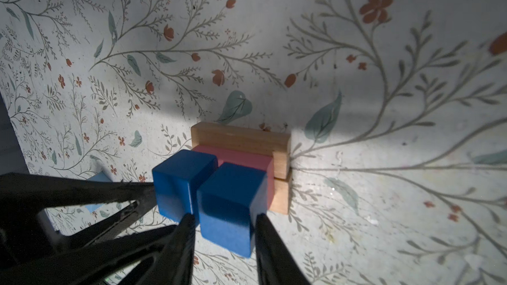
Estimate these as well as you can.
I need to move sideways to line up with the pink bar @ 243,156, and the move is 13mm right.
